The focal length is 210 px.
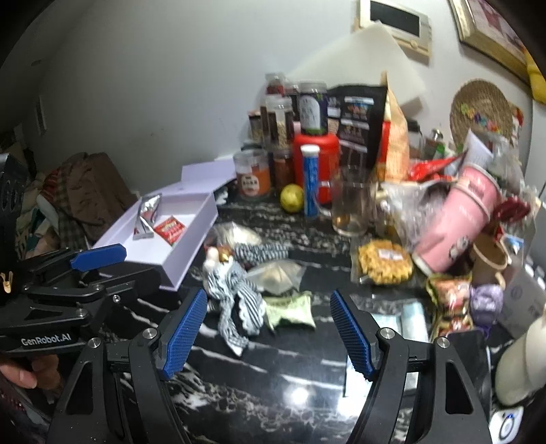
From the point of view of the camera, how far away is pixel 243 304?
8.88 inches

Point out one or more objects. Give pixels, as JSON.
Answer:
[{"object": "toppled pink paper cup", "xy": [457, 225]}]

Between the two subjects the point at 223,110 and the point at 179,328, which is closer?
the point at 179,328

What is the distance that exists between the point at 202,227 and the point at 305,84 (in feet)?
1.158

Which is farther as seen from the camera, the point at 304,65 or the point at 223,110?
the point at 223,110

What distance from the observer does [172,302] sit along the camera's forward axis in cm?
28.9

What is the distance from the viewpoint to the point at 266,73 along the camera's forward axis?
498 millimetres

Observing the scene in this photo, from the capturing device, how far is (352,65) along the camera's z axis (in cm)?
40.2

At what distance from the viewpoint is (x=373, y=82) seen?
41.2 cm

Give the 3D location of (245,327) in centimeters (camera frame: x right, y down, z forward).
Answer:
(-2.7, 10.5, 22.0)

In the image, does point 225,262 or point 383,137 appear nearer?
point 225,262

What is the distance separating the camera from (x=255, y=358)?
0.217m

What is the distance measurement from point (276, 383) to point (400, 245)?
28.4cm

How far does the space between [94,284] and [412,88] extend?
0.722 metres

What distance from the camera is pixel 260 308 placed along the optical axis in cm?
24.4

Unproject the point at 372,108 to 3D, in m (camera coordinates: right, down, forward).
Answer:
(0.199, -0.240, 0.316)

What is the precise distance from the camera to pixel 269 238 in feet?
1.287

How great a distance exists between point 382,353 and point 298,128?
48.3 cm
